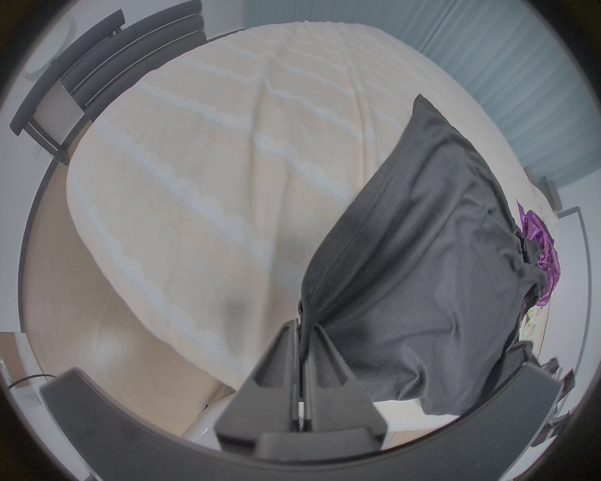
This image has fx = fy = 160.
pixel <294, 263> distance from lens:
10.5 centimetres
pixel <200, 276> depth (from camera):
9.6 centimetres
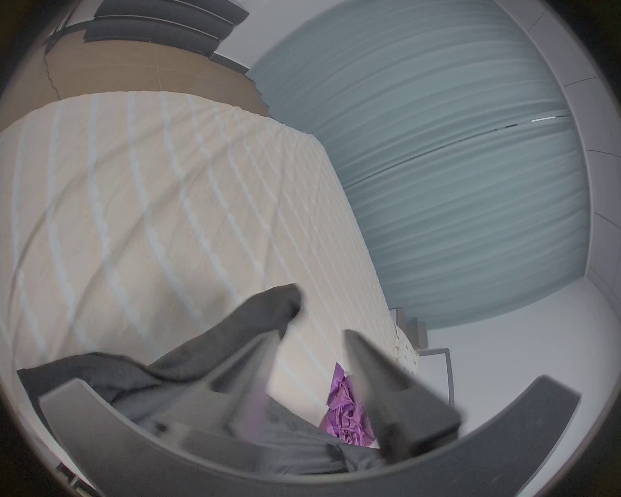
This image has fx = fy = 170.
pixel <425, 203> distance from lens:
111.0 centimetres
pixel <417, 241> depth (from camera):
124.7 centimetres
